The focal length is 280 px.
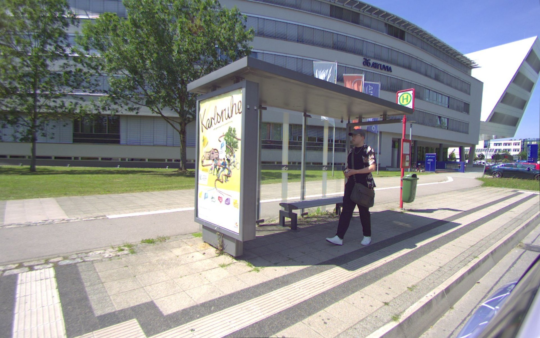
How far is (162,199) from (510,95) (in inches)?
2921

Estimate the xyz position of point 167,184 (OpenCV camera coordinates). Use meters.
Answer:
(-3.70, 0.68, 10.47)

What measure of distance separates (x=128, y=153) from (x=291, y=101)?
24.5 meters

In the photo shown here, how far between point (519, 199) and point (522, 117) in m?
74.9

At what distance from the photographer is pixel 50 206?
6.19 metres

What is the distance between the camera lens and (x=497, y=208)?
7926 millimetres

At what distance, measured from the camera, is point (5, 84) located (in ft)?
48.1

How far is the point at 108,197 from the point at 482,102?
2496 inches

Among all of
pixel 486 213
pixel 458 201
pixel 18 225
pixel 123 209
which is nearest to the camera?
pixel 18 225

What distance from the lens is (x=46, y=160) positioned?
25.7 metres

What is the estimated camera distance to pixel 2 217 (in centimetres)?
506

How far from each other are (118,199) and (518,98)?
7906 centimetres

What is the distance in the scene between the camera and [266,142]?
94.3 ft

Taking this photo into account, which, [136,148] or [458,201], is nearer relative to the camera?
[458,201]

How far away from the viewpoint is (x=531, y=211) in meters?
7.65

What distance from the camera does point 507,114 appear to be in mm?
60326

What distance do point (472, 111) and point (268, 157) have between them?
41668 mm

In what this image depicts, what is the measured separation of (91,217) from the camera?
5.36 meters

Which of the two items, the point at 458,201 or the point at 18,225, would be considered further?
the point at 458,201

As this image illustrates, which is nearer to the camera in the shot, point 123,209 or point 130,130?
point 123,209

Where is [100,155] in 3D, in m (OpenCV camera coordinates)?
(-15.31, -0.93, 25.81)

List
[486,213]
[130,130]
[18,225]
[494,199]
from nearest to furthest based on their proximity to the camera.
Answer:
[18,225] → [486,213] → [494,199] → [130,130]

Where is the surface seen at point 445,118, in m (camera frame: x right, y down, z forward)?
(27.48, -6.92, 42.72)
